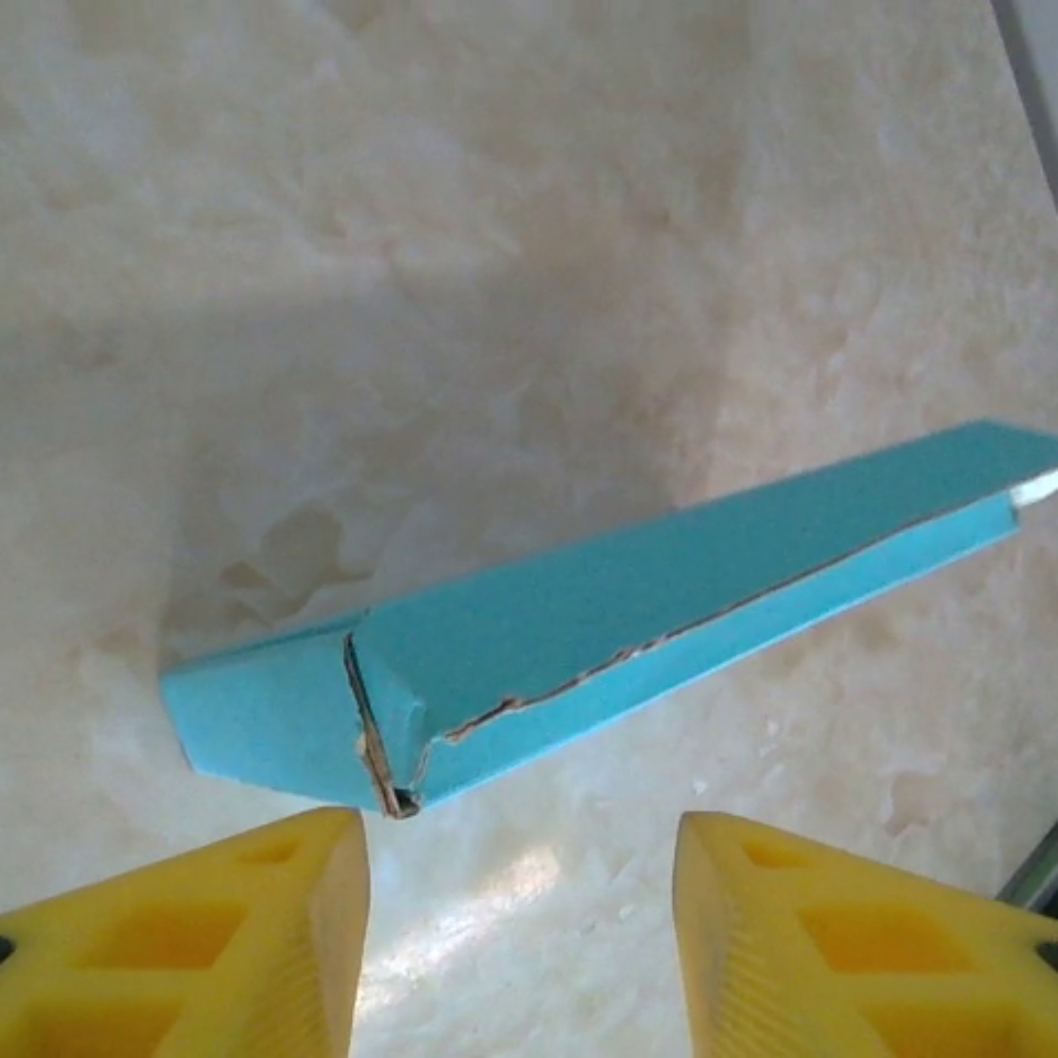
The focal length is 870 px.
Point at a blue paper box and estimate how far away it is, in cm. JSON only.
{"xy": [400, 704], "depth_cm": 12.5}
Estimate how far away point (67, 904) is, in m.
0.069
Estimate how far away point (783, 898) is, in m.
0.070
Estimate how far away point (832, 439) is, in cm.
40.7
